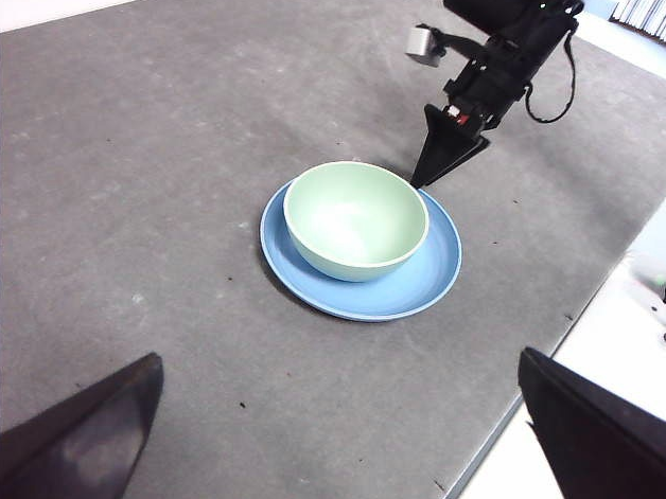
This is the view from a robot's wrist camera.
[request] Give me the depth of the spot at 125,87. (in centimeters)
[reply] 62.1 cm
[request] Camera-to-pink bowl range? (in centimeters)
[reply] Can't see any pink bowl
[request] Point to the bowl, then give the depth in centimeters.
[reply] 356,218, 51.5 cm
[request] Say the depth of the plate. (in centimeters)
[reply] 46.0 cm
